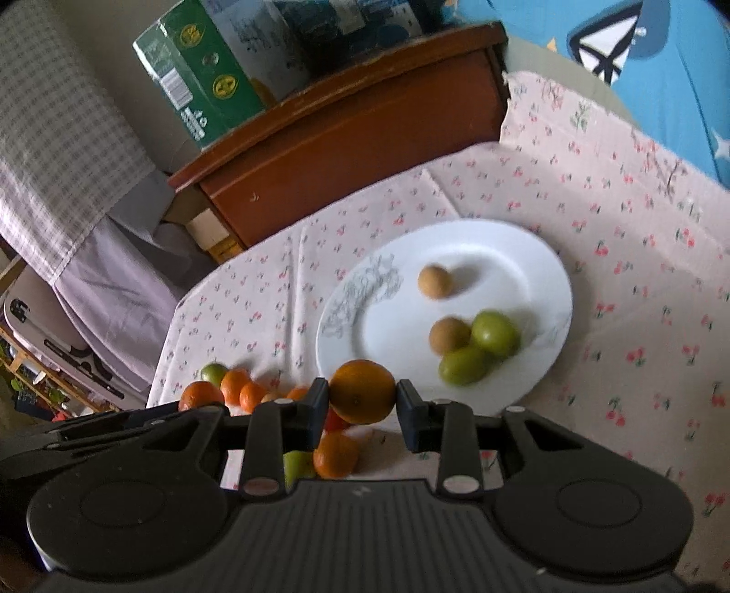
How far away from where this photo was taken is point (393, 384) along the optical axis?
0.140 m

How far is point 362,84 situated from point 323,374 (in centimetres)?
32.0

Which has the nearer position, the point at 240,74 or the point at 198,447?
the point at 198,447

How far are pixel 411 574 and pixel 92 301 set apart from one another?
29.56 inches

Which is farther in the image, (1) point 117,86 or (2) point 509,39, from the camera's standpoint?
(1) point 117,86

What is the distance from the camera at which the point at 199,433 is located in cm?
7.3

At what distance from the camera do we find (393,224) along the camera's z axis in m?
0.370

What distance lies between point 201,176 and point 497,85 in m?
0.409

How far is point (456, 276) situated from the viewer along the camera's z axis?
0.894ft

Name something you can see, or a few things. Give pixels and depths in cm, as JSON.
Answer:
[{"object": "white plate", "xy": [502, 246], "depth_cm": 26.2}]

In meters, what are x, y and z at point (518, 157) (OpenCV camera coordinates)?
(0.192, -0.182, 0.353)

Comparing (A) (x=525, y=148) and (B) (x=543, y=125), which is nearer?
(B) (x=543, y=125)

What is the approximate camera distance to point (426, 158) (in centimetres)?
42.0

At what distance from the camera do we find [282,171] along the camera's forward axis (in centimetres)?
41.8

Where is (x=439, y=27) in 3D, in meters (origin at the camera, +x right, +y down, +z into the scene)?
(0.137, -0.484, 0.428)

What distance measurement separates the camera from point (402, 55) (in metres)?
0.309

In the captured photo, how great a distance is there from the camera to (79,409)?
74.3 centimetres

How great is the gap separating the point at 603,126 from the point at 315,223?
0.362 meters
